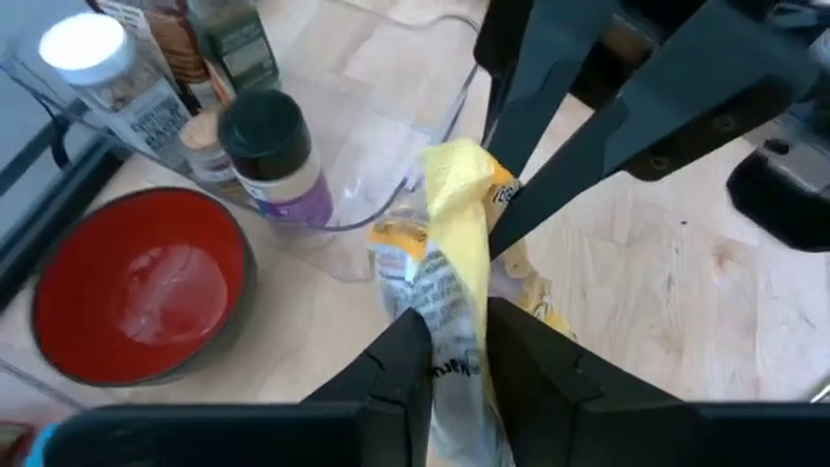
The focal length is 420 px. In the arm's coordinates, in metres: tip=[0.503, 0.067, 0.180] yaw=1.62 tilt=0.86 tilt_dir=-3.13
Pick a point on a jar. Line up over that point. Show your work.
Jar: pixel (87, 49)
Where the gripper would land: (457, 311)
Offset right in the image: about -0.198 m
Offset up in the image: about 0.173 m
Image right, in the arm's axes = (cos(yaw), sin(yaw)) = (cos(1.62), sin(1.62)) = (-0.049, 0.999)
Image up, in the arm's axes = (-sin(yaw), cos(yaw)) = (-0.999, -0.049)
Move = offset right * image right + offset up * image up = -0.198 * (-0.049, 0.999) + 0.173 * (-0.999, -0.049) = (-0.163, -0.206) m
New position = tip + move = (0.503, 0.067) + (-0.163, -0.206) = (0.340, -0.139) m
Length of the move = sqrt((-0.163)^2 + (-0.206)^2) = 0.263 m
Lined up to begin with (within 0.02 m)? 0.263 >= 0.02, so no
